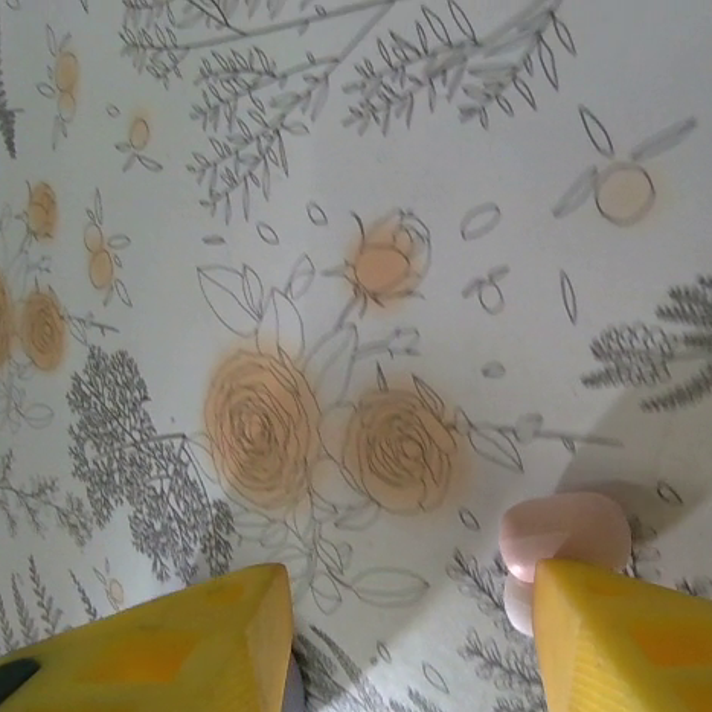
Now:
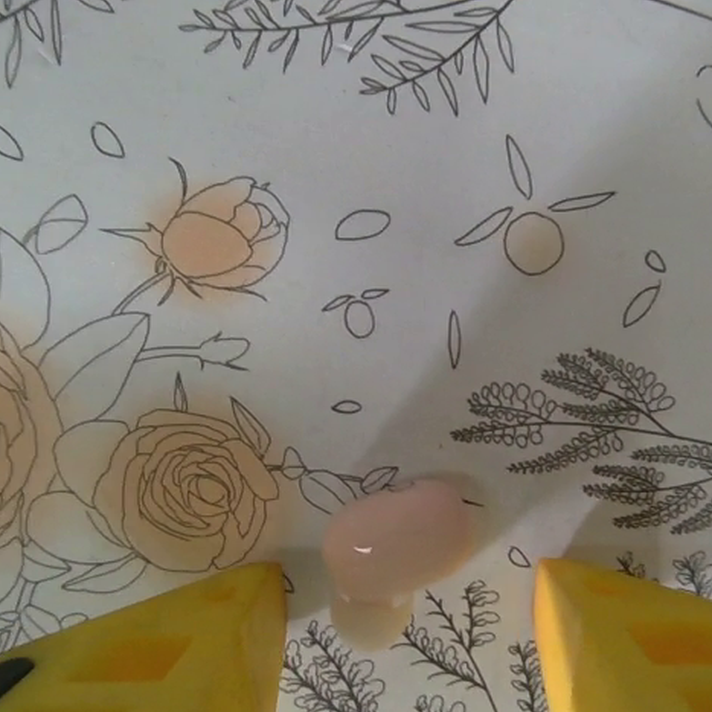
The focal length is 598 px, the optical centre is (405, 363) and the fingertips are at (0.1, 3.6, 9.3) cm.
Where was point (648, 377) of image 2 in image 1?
out of view
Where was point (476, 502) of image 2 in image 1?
[615, 442]
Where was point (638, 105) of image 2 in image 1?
[703, 29]
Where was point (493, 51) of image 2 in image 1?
[555, 44]
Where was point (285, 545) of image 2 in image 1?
[466, 488]
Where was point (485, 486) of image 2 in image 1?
[621, 426]
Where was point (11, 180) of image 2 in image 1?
[275, 257]
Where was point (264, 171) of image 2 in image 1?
[407, 203]
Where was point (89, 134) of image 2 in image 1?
[307, 214]
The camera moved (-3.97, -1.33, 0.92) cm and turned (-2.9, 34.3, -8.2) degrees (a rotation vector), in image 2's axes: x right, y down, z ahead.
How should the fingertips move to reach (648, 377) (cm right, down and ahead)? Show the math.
Same point in image 1: out of view, so can't triangulate
Depth by eye ≈ 9.1 cm
Right of the camera = (x - centre x) · depth / focal length = (648 - 405) · 9.1 / 598 = 3.7 cm
Down from the camera = (y - centre y) · depth / focal length = (377 - 363) · 9.1 / 598 = 0.2 cm
From the fingertips = (right, down, depth) - fingertips = (3.7, 0.2, 9.1) - (0.1, 3.6, 9.3) = (3.6, -3.4, -0.2) cm
Between the fingers? no
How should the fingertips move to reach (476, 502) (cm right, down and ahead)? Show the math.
Same point in image 1: (615, 442)
Lens distortion: small
With the camera's turn undone = (615, 442) rotated by (2.9, -34.3, 8.2) degrees = (235, 412)
Disparity in x = 235 - 476 = -241 px
Pixels from centre = 235 - 405 = -170 px
Depth = (focal length · move right - pixels from centre · move ahead) / disparity = (598 · (-3.97) - (-170) · 0.92) / (-241) = (-2374.06 - (-156.4)) / (-241) = -2217.66 / (-241) = 9.2 cm
Right of the camera = (x - centre x) · depth / focal length = (476 - 405) · 9.2 / 598 = 1.1 cm
Down from the camera = (y - centre y) · depth / focal length = (502 - 363) · 9.2 / 598 = 2.1 cm
From the fingertips = (right, down, depth) - fingertips = (1.1, 2.1, 9.2) - (0.1, 3.6, 9.3) = (1.0, -1.5, -0.1) cm
Between the fingers? maybe
